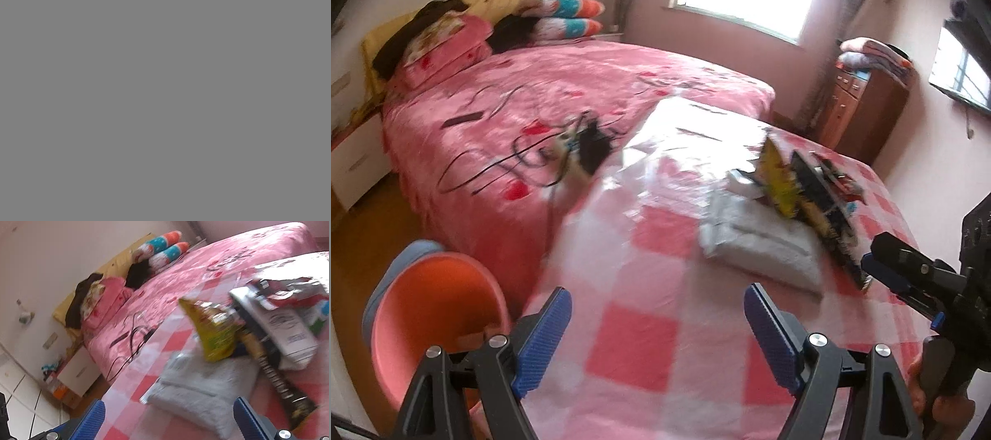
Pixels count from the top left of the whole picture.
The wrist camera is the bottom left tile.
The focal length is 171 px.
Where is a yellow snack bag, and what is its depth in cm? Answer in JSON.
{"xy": [213, 331], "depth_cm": 20.9}
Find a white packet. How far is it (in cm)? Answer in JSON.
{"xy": [288, 331], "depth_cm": 14.0}
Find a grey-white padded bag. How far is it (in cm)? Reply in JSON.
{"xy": [197, 391], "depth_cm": 18.4}
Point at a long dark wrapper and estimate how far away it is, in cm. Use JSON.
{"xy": [280, 383], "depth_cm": 12.8}
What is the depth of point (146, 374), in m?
0.31
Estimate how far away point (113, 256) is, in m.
2.05
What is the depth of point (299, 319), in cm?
14.6
